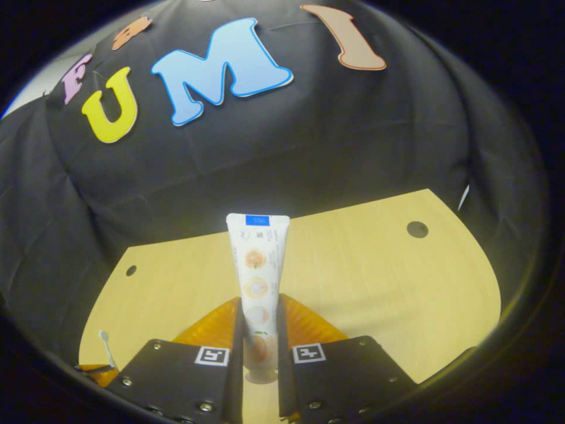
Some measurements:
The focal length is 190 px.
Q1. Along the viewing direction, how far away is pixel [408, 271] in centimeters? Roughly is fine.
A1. Its depth is about 29 cm.

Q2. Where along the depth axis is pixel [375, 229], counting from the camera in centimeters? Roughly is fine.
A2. 42 cm.

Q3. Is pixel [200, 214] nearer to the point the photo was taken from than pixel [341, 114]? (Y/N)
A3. N.

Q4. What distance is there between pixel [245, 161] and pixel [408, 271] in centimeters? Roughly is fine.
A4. Around 47 cm, point to point.

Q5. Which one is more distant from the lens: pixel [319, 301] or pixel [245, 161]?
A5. I think pixel [245, 161].

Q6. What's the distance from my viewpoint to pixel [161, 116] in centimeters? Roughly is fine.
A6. Close to 39 cm.

